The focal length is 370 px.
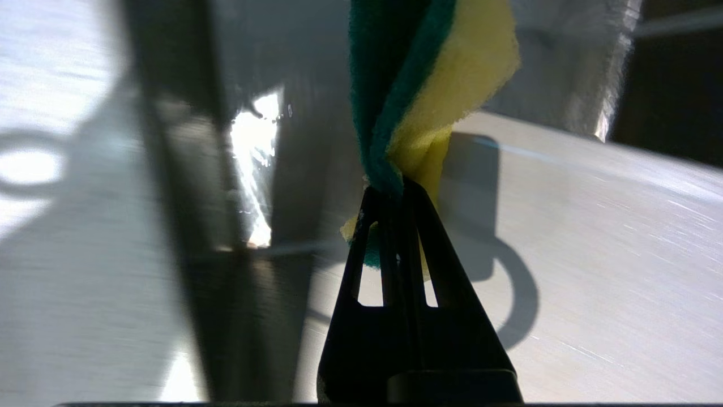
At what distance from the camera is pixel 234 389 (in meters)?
0.222

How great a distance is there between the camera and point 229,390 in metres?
0.221

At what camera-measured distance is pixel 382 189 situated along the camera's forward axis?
12.1 cm

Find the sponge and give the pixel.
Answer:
[435,74]

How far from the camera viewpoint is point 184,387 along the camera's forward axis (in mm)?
210
